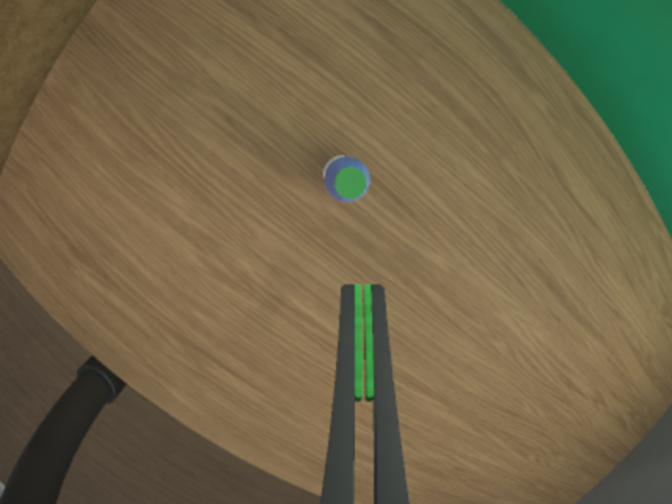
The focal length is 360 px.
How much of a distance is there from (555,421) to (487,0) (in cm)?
83.0

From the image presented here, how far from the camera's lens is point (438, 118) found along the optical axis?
45.8cm

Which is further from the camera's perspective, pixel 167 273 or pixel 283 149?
pixel 167 273

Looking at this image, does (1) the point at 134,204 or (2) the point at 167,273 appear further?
(2) the point at 167,273

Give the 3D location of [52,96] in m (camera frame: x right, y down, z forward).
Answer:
(-0.463, -0.235, 0.415)

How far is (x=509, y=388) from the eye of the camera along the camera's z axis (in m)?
0.59

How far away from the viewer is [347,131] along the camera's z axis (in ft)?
1.50

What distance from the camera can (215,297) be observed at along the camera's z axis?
0.52 metres

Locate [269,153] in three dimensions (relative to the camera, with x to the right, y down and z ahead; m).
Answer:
(-0.090, -0.131, 0.462)

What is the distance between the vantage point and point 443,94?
1.473 feet

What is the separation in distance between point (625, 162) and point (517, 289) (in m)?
0.32

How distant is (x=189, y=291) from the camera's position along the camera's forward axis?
1.677 feet

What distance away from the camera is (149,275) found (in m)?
0.50

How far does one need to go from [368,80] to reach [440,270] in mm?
291

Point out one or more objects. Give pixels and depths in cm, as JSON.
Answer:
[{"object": "bottle", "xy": [346, 178], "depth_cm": 32.8}]

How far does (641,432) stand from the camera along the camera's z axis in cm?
71.1

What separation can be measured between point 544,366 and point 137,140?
2.606 feet
